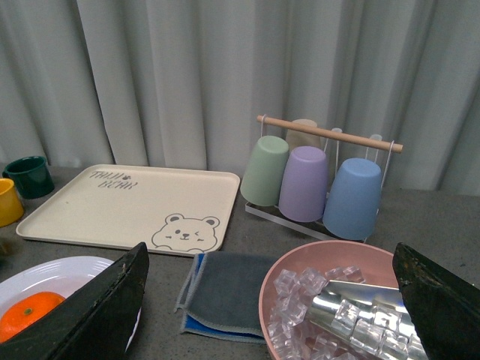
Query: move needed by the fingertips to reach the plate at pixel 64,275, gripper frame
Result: Left by 0.264 m; down by 0.260 m; forward by 0.227 m
